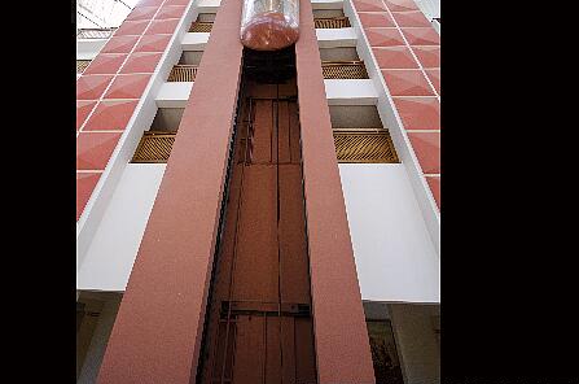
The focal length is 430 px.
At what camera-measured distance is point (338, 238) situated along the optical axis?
4579 millimetres

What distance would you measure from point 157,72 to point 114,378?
6133 mm

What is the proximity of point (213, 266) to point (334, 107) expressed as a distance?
461 cm

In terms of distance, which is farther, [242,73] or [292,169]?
[242,73]

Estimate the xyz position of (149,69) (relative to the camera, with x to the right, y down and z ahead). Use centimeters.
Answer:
(-274, -240, 819)

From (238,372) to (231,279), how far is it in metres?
0.98

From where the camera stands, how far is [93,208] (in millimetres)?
5423

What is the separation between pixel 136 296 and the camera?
12.9 ft

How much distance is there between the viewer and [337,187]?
16.9ft

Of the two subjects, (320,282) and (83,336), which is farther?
(83,336)

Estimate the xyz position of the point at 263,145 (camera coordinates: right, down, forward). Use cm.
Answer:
(-39, -70, 655)

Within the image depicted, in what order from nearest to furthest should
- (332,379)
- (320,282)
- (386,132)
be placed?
(332,379)
(320,282)
(386,132)

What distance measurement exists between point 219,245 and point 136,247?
1.12 m

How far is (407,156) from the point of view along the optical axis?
6.47 m

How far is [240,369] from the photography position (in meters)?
4.12

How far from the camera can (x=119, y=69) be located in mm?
8214

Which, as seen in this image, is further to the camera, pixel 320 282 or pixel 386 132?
pixel 386 132

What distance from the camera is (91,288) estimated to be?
4953 mm

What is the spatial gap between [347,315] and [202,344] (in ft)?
4.48

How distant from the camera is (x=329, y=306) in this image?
13.2ft

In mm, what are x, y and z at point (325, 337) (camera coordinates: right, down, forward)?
(303, 1236, 3816)

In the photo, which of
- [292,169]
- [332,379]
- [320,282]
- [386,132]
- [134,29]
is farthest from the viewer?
[134,29]

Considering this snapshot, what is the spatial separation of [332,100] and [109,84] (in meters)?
4.15
